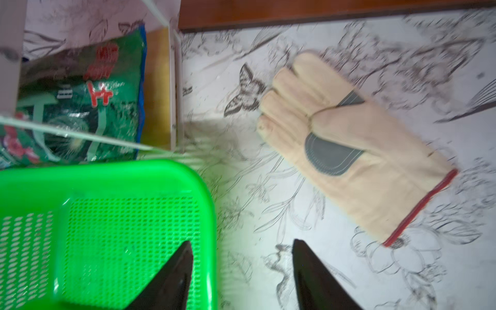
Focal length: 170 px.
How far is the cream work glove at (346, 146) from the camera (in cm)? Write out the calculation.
Physical size ≈ 13.3 cm
Opposite edges: (314, 184), (382, 106)
Size in the image = sqrt((382 - 314)^2 + (184 - 106)^2) = 103 px
Distance = focal length * physical size / size in the image = 170 * 13.3 / 103 = 22.0 cm
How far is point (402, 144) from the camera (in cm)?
22.2
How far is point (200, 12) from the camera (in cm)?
30.9
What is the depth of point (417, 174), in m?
0.213
